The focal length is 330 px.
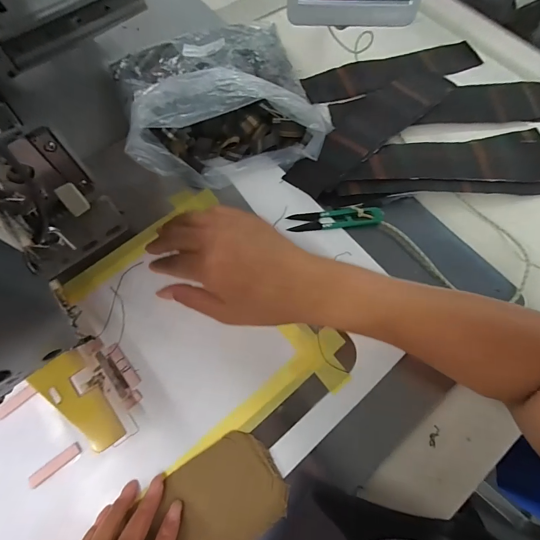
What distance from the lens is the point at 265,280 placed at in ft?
0.78

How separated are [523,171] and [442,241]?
0.14 meters

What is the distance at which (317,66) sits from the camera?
0.57 meters

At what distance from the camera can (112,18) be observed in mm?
441

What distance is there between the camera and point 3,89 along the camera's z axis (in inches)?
16.21

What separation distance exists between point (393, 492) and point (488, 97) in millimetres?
493

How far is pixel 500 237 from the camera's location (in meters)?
0.37

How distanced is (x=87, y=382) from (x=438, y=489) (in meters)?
0.33

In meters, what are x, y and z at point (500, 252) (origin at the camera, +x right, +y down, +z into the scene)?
(0.253, -0.019, 0.364)

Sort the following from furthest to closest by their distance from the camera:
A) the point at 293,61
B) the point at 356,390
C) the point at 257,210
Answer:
the point at 293,61, the point at 257,210, the point at 356,390

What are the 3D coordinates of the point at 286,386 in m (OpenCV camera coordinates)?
(0.016, 0.108, 0.307)

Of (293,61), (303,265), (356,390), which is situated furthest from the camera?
(293,61)

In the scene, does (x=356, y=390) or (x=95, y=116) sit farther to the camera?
(x=95, y=116)

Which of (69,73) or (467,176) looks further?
(69,73)

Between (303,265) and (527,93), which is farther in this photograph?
(527,93)

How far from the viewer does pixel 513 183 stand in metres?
0.40

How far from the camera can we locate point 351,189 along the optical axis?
1.208 ft

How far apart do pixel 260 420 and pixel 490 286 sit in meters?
0.27

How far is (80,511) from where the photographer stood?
29.8 cm

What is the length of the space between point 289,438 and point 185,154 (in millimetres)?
321

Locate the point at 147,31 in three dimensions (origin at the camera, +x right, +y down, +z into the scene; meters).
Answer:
(-0.185, -0.360, 0.499)

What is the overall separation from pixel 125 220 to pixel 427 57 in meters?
0.49

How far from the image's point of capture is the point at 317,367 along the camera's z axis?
312mm
